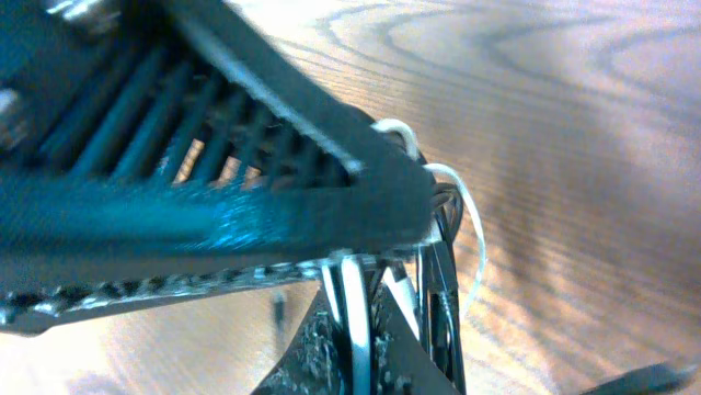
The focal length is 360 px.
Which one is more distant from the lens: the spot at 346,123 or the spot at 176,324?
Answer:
The spot at 176,324
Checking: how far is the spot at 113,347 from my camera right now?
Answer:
35.3 centimetres
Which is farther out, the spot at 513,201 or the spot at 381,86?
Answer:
The spot at 381,86
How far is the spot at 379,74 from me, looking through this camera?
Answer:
35.7 centimetres
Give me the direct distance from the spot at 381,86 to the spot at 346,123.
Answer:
30.4 centimetres
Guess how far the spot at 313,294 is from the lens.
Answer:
29.1 centimetres
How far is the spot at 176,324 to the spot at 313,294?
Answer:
14.5 centimetres
